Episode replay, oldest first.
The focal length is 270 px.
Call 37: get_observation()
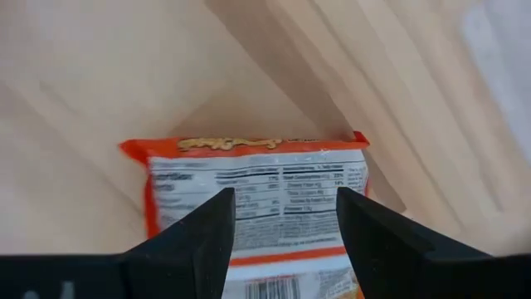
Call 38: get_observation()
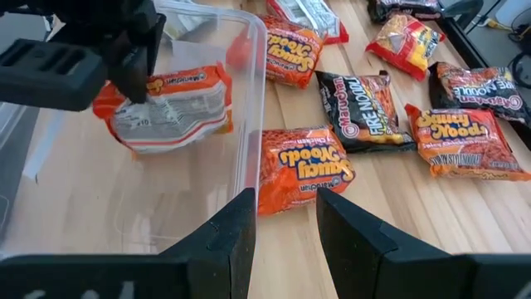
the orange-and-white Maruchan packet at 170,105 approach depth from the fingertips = 163 mm
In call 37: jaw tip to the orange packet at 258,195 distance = 37 mm
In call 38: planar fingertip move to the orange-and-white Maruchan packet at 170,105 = left by 101 mm, up by 6 mm
